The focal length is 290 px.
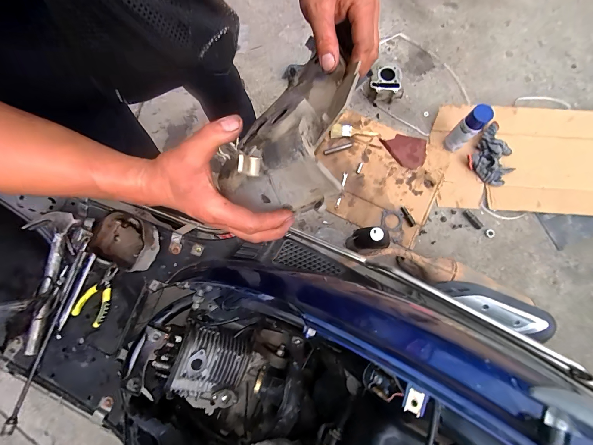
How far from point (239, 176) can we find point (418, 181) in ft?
3.09

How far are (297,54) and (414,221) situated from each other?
2.704ft

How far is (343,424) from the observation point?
1.508 feet

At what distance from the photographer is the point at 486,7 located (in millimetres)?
1289

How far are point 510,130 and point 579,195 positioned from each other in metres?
0.33

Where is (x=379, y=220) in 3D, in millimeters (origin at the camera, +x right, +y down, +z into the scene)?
(305, -8, 1072)

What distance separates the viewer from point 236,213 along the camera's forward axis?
287 millimetres

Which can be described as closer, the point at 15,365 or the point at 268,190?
the point at 268,190

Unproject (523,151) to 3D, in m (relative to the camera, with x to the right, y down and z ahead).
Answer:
(0.847, -0.266, 1.087)

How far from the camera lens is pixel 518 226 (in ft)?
3.43

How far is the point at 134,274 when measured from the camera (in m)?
0.68

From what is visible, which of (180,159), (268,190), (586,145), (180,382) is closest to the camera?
(180,159)

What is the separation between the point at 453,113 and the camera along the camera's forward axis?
1.22 m

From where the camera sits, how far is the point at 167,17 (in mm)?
242

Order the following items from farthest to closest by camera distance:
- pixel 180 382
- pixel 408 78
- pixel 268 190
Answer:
1. pixel 408 78
2. pixel 180 382
3. pixel 268 190

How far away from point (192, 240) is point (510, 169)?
1113 millimetres

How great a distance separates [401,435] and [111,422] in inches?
24.28

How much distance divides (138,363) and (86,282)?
1.060 feet

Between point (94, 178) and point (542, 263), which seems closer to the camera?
point (94, 178)

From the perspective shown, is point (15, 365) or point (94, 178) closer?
point (94, 178)

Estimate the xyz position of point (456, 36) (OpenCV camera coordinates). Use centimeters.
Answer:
(69.1, -80.3, 126.8)

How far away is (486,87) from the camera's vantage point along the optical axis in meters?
1.22

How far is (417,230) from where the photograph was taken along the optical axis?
1.05 meters
